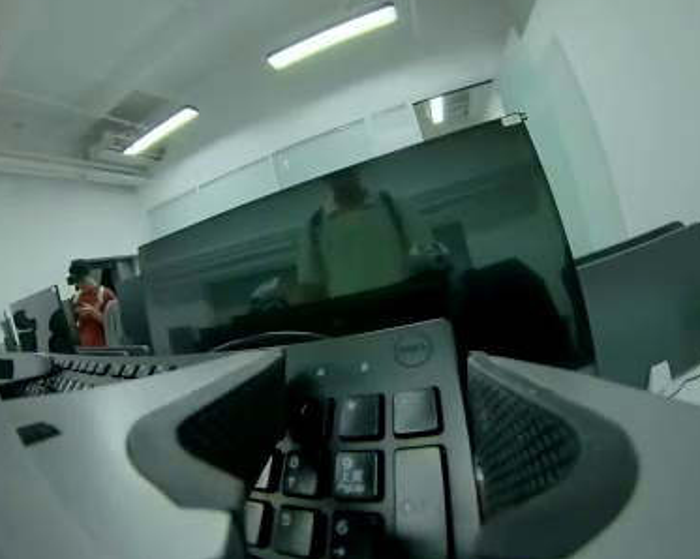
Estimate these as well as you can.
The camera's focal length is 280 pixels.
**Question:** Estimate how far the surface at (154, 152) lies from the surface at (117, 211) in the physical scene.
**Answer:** Straight-line distance, the surface at (117, 211) to the surface at (154, 152): 97 cm.

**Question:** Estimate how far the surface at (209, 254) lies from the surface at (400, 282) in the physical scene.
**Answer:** Straight-line distance, the surface at (400, 282) to the surface at (209, 254): 26 cm.

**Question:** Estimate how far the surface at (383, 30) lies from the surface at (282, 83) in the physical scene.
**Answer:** Straight-line distance, the surface at (282, 83) to the surface at (383, 30): 126 cm.

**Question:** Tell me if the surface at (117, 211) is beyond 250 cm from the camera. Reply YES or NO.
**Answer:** YES

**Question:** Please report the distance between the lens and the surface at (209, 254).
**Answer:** From where the picture was taken, the surface at (209, 254) is about 38 cm away.

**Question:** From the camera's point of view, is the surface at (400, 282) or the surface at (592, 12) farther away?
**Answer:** Comparing the surface at (592, 12) with the surface at (400, 282), the object at greater depth is the surface at (592, 12).

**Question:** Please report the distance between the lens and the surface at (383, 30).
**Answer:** The distance between the lens and the surface at (383, 30) is 217 cm.

